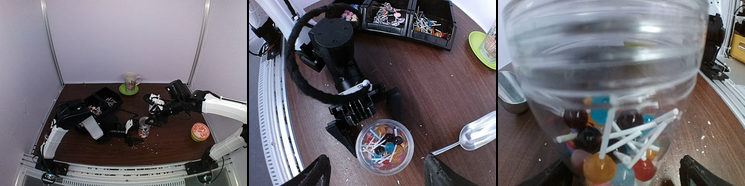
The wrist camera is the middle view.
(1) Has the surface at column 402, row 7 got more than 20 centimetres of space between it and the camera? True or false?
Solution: true
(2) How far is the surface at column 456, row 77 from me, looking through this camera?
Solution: The surface at column 456, row 77 has a depth from the camera of 28.4 centimetres.
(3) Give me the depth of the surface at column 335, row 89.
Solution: The distance from the camera to the surface at column 335, row 89 is 29.9 centimetres.
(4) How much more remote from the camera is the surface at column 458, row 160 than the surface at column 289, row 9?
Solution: The offset in depth of the surface at column 458, row 160 relative to the surface at column 289, row 9 is 6.0 centimetres.
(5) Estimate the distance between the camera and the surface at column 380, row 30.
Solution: The range from the camera to the surface at column 380, row 30 is 31.4 centimetres.
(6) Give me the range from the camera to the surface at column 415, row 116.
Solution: The range from the camera to the surface at column 415, row 116 is 26.1 centimetres.
